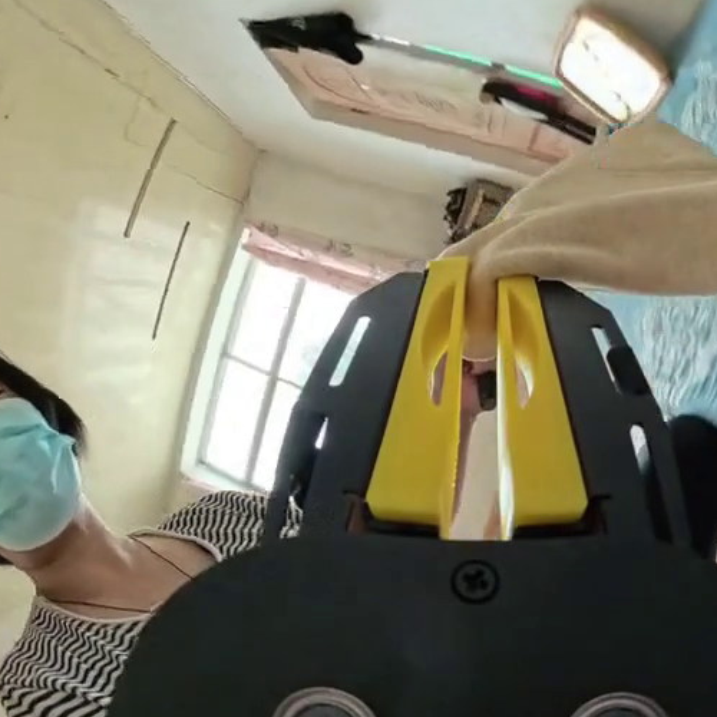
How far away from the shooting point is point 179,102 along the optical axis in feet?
9.600

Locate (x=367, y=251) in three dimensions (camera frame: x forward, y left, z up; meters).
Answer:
(3.975, -0.069, 1.056)

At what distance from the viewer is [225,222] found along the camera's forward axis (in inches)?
168.78

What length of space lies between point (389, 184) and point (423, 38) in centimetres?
246.8

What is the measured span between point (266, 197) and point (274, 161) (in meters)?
0.415

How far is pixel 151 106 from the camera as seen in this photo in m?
2.683

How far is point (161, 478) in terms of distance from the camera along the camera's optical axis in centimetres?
471.0

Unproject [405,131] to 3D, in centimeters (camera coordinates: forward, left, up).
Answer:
(252.0, -26.1, 157.3)

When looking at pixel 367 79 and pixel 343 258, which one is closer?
pixel 367 79

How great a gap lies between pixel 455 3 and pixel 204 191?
3326mm

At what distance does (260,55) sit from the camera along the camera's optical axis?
204.3cm

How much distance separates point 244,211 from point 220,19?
2.707 m

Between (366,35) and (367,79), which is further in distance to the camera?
(367,79)

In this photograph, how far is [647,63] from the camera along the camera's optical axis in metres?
0.758

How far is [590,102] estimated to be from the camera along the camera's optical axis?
1123 mm

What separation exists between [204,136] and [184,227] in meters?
0.873

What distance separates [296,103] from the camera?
8.759 feet

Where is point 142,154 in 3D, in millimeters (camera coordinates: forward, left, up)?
(2857, 1857, 1496)

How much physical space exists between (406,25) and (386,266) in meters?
2.622

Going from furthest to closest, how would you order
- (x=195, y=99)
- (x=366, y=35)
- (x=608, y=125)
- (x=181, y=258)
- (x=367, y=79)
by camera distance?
(x=181, y=258) > (x=195, y=99) > (x=367, y=79) > (x=366, y=35) > (x=608, y=125)

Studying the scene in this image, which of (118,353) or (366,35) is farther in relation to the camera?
(118,353)

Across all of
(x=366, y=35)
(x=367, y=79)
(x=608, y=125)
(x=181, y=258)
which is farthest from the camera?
(x=181, y=258)

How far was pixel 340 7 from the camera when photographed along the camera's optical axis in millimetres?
1316
